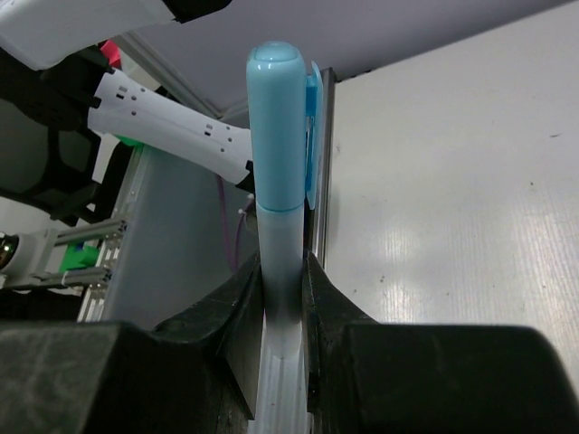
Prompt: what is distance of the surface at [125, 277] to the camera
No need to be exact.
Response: 0.77 m

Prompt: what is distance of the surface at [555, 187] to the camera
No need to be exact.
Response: 0.42 m

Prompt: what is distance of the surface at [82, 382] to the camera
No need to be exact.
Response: 0.03 m

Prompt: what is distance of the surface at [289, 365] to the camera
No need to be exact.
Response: 0.05 m

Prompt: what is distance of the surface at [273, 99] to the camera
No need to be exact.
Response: 0.08 m

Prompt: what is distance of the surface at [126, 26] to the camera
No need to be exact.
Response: 0.28 m

